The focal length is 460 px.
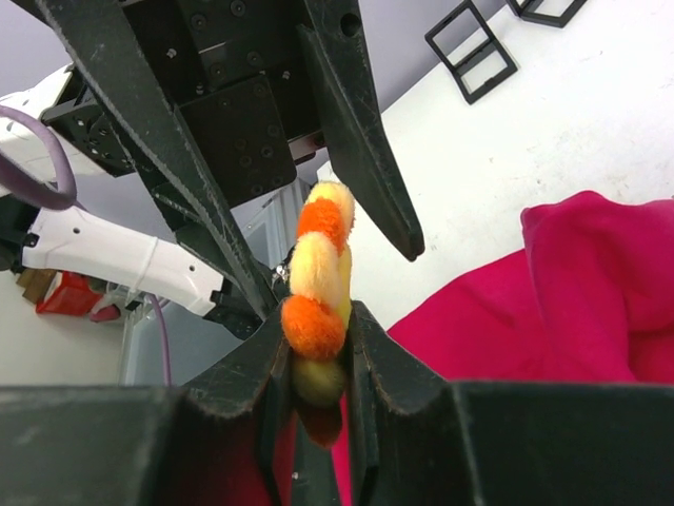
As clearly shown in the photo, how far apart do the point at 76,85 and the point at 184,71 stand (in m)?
0.18

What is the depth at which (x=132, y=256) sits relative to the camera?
479 mm

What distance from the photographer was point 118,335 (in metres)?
2.68

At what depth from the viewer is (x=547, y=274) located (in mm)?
293

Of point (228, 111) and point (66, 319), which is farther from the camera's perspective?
point (66, 319)

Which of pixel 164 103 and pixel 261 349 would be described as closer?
pixel 261 349

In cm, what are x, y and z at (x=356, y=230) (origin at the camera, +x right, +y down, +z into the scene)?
(2.7, -3.2, 64.2)

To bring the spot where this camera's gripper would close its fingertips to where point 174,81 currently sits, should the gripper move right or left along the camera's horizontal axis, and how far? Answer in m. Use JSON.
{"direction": "left", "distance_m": 0.053}

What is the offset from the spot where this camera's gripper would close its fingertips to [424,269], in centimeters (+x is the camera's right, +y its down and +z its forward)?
(10.6, 0.1, 37.8)

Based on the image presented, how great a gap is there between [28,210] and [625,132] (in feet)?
1.86

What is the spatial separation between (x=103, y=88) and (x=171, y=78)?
28 mm

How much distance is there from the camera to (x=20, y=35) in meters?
0.56

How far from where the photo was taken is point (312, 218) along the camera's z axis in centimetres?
11.4

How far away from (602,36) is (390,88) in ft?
0.98

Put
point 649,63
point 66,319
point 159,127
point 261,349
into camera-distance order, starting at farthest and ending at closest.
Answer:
1. point 66,319
2. point 649,63
3. point 159,127
4. point 261,349

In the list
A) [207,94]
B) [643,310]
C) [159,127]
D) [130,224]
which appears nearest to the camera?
[159,127]

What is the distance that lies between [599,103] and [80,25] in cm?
47.8

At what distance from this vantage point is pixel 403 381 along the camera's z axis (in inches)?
3.14

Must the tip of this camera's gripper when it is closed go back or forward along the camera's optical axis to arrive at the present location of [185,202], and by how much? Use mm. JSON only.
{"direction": "forward", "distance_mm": 26}

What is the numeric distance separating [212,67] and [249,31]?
0.02m

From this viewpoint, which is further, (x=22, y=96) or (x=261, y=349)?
(x=22, y=96)

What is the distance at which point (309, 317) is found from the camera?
3.93 inches

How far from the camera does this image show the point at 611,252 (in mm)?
292

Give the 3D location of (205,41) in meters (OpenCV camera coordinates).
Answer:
(-0.046, -0.075, 0.160)

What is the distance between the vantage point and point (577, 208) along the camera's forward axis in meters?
0.29

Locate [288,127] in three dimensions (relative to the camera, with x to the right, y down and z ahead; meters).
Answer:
(-0.021, -0.053, 0.192)

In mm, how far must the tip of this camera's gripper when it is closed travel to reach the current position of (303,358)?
46
